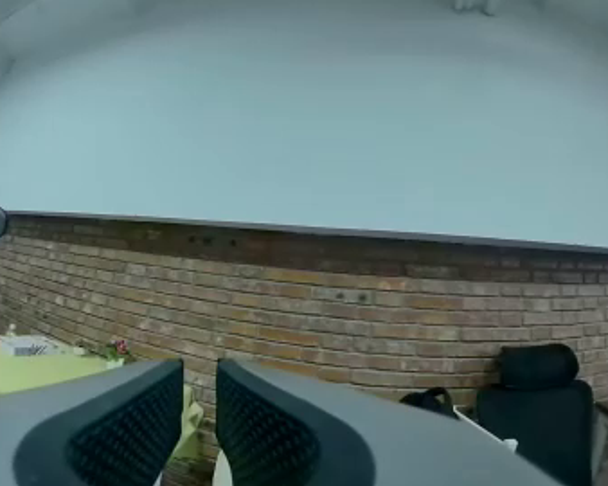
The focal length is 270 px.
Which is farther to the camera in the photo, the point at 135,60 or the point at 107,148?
the point at 135,60

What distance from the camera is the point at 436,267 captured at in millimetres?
1109

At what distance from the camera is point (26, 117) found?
116.0 cm

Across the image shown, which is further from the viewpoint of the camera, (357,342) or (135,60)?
(135,60)

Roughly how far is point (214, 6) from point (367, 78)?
1.095 meters

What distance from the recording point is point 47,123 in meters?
1.134

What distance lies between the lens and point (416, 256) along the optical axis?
111.7 centimetres

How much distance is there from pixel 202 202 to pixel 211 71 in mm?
731

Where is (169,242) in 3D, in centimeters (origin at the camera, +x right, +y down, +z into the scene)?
(-58.6, -0.1, 110.9)

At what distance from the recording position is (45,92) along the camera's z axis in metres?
1.208

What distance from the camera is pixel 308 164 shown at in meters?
1.051

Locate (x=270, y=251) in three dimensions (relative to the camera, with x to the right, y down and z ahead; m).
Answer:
(-0.131, 0.033, 1.110)

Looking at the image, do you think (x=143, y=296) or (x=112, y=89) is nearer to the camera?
(x=143, y=296)

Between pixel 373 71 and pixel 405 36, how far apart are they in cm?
33.5

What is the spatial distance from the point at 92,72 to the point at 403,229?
78.12 inches

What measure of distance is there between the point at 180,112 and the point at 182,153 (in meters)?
0.245

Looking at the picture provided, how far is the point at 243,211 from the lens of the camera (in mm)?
1002

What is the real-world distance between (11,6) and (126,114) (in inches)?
72.23

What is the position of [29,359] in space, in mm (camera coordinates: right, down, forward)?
(-961, 467, 627)

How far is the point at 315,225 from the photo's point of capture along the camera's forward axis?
0.995m

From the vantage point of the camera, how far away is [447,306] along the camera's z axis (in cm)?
107.4
